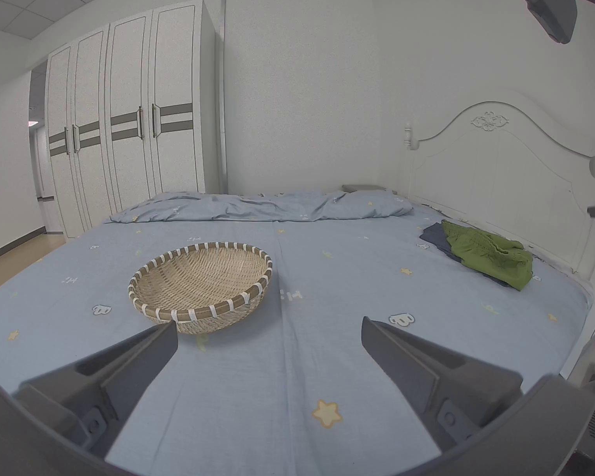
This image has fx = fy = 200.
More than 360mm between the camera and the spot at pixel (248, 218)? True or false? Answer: true
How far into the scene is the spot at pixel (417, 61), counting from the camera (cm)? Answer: 108.0cm
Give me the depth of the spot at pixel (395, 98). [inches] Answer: 58.2in
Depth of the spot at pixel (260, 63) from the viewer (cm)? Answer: 142.9cm
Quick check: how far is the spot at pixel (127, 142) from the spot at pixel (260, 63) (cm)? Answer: 133.7cm
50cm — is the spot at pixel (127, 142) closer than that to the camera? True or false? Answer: false
